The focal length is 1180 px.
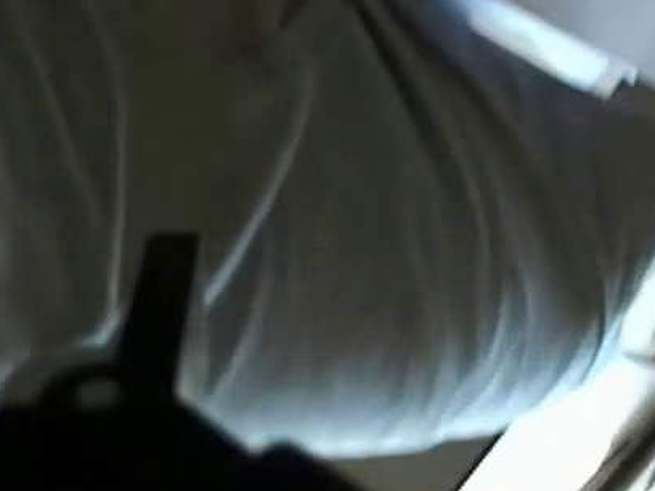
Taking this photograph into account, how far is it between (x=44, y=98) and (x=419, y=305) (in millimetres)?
186

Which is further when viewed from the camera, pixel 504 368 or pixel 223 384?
pixel 504 368

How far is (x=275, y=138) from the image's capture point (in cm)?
39.9

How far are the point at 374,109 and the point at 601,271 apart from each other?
0.506ft

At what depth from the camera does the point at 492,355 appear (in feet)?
1.633

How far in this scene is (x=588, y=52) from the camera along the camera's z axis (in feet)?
1.656

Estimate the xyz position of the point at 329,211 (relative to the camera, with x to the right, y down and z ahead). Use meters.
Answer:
(0.001, -0.013, 0.424)

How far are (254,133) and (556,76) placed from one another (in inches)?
7.32

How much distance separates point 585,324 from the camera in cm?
53.3

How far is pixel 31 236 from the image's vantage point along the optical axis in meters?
0.329

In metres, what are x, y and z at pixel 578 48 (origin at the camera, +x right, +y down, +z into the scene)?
(0.107, -0.085, 0.502)

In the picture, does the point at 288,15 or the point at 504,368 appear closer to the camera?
the point at 288,15

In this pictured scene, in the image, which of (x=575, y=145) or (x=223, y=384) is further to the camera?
(x=575, y=145)

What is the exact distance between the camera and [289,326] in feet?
1.377

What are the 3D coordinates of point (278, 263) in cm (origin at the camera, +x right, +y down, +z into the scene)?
(-1.7, 0.6, 41.1)

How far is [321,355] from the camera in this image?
43.6 centimetres

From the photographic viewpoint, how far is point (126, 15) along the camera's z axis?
36.3cm

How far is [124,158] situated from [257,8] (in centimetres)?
8.2

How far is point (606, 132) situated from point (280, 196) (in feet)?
0.657

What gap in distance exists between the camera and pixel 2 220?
1.053 feet

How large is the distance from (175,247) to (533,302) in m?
0.371
